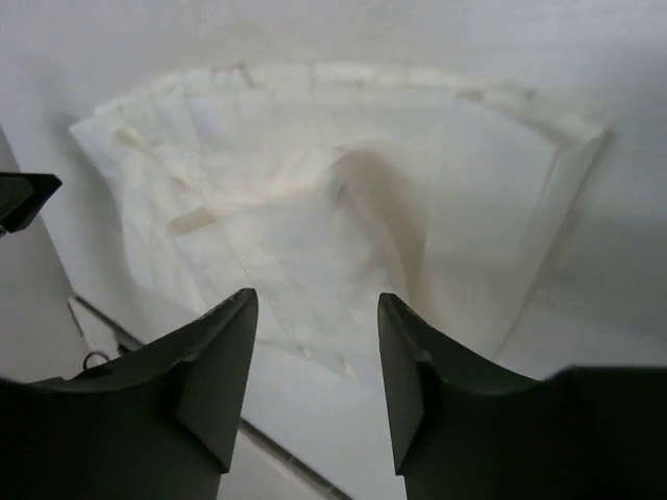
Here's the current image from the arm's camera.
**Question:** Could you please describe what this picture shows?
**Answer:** A piece of white fabric lies loosely folded and rumpled on a pale surface, seen between the two dark jaws of a gripper.

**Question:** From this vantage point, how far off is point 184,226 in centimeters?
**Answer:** The camera sees point 184,226 at a depth of 33.3 centimetres.

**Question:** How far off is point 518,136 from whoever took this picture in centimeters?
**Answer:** From where the picture was taken, point 518,136 is about 17.1 centimetres away.

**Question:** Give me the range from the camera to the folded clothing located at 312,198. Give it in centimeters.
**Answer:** In camera coordinates, the folded clothing located at 312,198 has a depth of 23.4 centimetres.

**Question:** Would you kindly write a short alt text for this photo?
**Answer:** Crumpled white cloth on a light surface below a black gripper.

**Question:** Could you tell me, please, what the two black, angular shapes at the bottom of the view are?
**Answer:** The gripper's fingers

